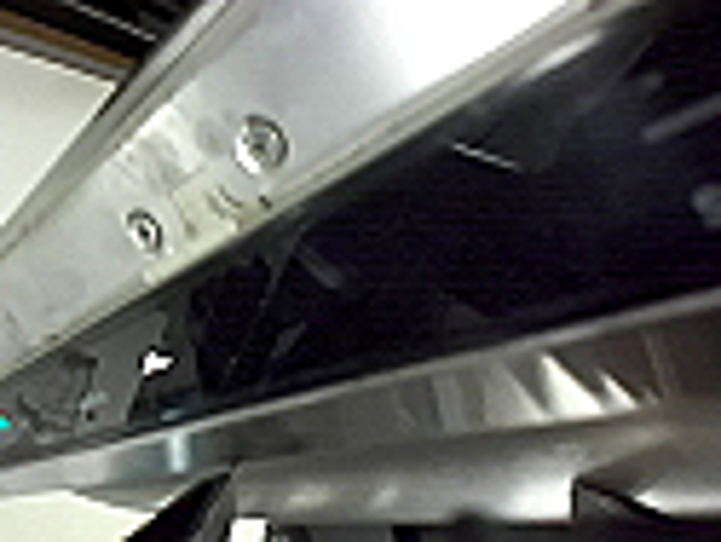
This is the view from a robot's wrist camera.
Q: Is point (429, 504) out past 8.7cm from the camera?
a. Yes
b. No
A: a. Yes
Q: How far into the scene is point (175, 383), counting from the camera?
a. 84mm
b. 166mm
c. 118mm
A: b. 166mm
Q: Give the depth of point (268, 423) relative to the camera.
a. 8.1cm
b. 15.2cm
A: b. 15.2cm
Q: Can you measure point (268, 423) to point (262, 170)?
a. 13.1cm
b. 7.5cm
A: b. 7.5cm
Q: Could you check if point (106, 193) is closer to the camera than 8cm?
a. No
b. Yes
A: a. No
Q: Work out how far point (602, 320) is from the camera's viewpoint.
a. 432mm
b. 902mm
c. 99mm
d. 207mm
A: c. 99mm
